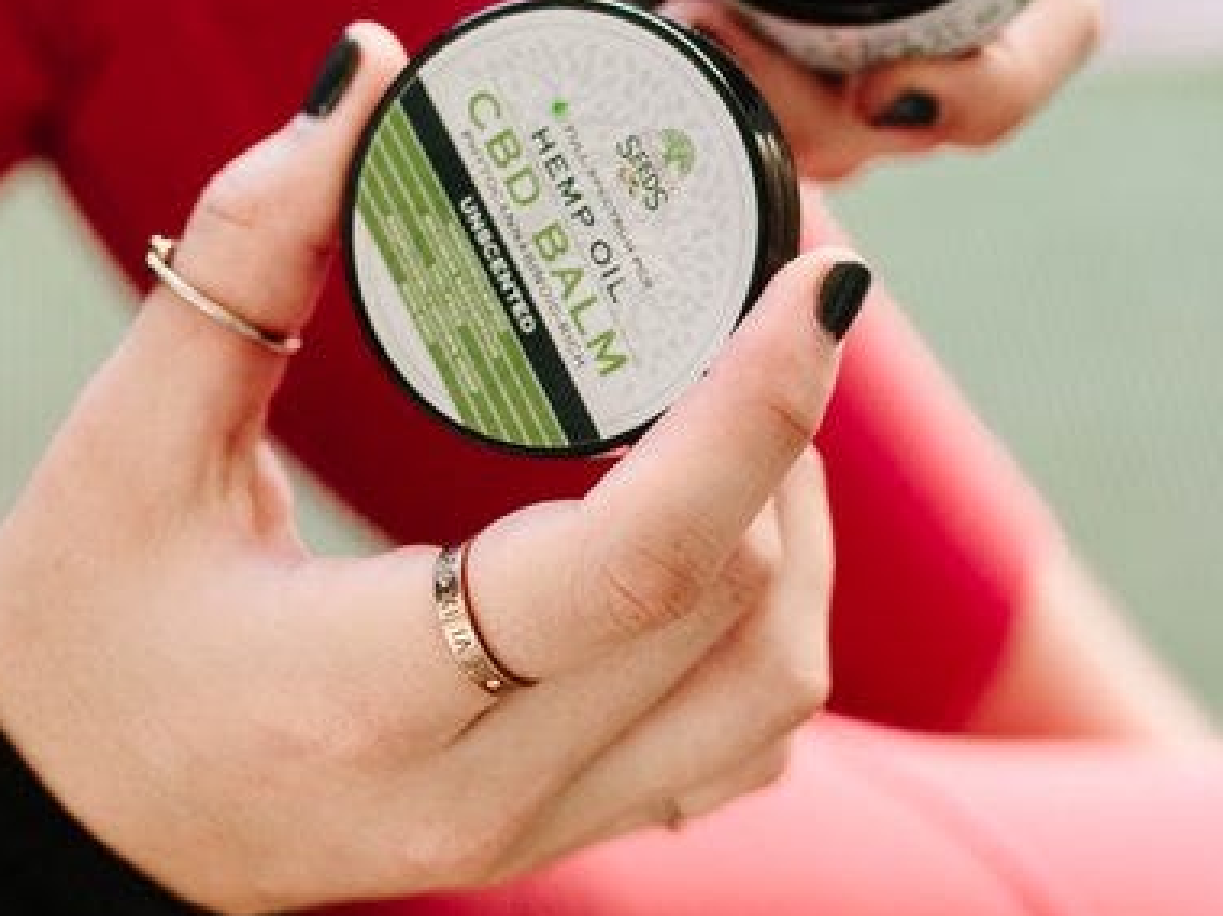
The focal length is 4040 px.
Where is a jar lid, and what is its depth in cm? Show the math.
Pixel: (563, 220)
Endpoints: (421, 401), (705, 46)
Apparent size = √((705 − 421)² + (401 − 46)²) = 455 px
Physical size ≈ 6.8 cm
Distance from the camera = focal length × physical size / apparent size = 4040 × 6.8 / 455 = 60.4 cm
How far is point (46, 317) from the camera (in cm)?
105.5
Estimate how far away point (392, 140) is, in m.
0.601
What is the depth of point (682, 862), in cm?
67.8
